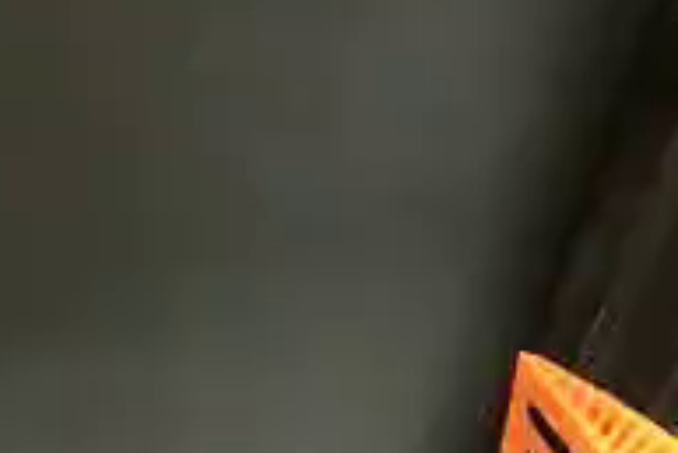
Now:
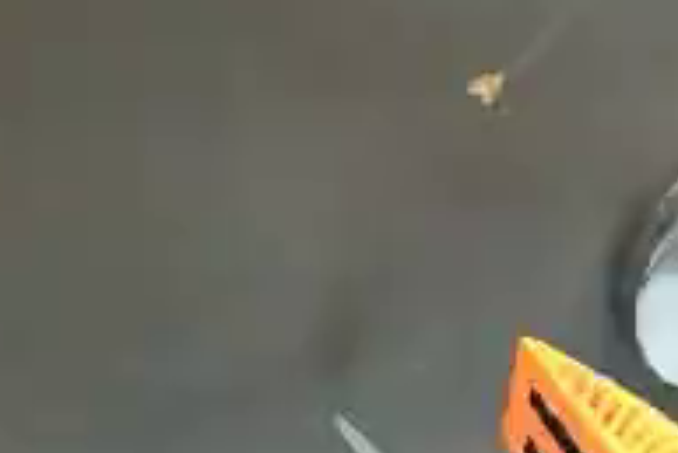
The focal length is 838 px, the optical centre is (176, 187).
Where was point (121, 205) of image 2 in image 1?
out of view
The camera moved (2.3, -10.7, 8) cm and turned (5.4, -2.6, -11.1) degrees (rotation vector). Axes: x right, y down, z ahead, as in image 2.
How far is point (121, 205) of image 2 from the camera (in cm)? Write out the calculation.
In image 1: out of view, so can't triangulate
Depth by eye: about 18.9 cm
